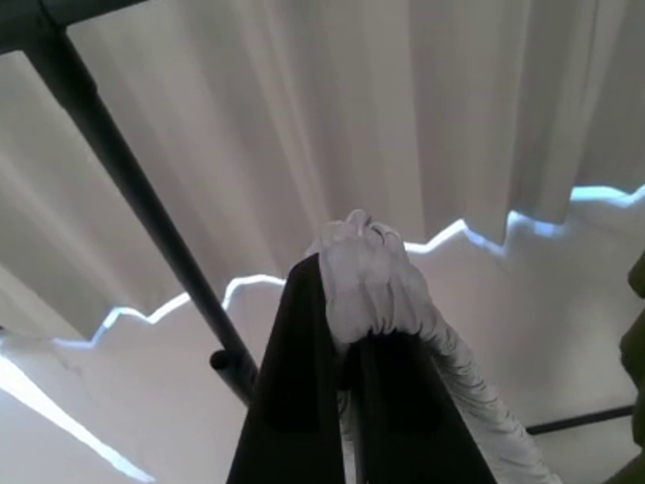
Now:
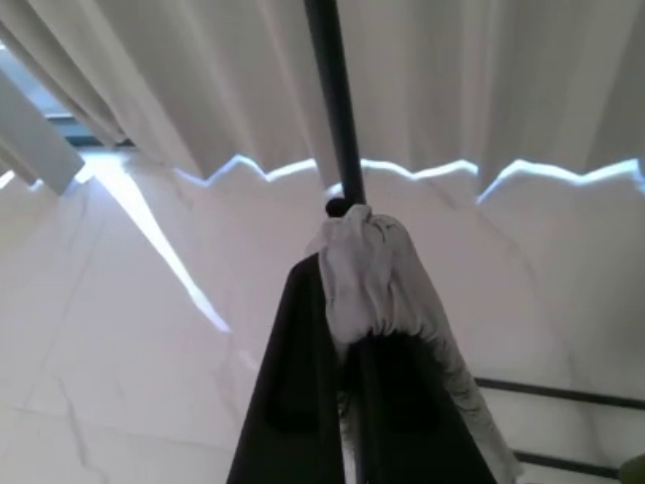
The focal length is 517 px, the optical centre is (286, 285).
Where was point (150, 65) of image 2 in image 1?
[2, 251]
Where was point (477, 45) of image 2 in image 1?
[301, 164]
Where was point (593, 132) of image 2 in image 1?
[420, 201]
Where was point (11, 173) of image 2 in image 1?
out of view
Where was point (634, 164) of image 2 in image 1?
[462, 223]
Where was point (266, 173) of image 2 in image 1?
[148, 317]
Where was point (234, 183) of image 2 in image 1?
[119, 335]
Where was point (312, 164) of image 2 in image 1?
[186, 297]
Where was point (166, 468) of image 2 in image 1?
out of view
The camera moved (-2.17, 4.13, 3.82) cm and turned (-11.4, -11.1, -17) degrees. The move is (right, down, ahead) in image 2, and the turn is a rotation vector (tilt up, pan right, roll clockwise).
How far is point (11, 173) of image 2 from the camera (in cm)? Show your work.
Same point in image 1: out of view, so can't triangulate
Depth by eye ~ 181.5 cm
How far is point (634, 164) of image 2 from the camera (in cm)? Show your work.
Same point in image 1: (462, 223)
Lens distortion: small
Corrected for the turn = (462, 223) rotated by (11.4, 11.1, 17) degrees = (620, 184)
Parallax in y = 184 - 164 = 20 px
Pixels from centre = 184 - 285 = -101 px
Depth = (focal length * move down - pixels from centre * move ahead) / parallax = (517 * 4.13 - (-101) * 3.82) / 20 = (2135.21 - (-385.82)) / 20 = 2521.03 / 20 = 126.1 cm
